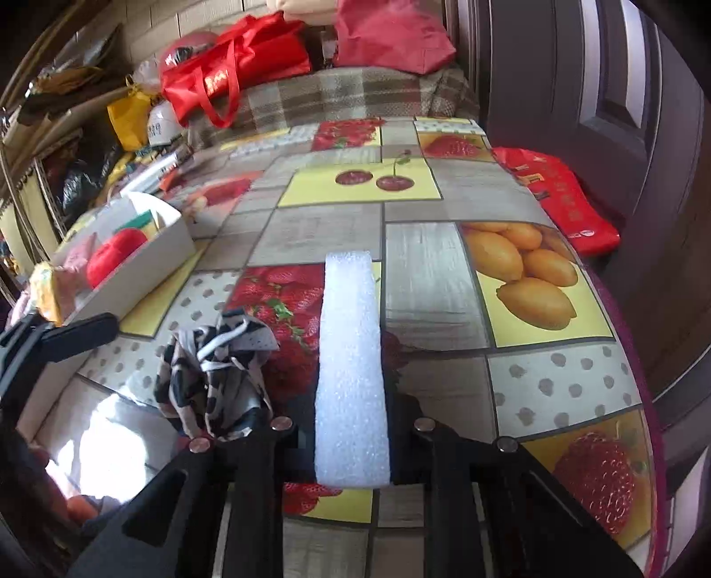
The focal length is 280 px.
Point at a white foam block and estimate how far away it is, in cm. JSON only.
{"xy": [351, 418], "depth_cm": 7.2}
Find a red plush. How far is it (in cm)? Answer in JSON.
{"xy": [129, 243], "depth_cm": 17.1}
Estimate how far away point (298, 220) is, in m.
0.233
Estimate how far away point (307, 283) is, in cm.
17.9
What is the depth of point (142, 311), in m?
0.181
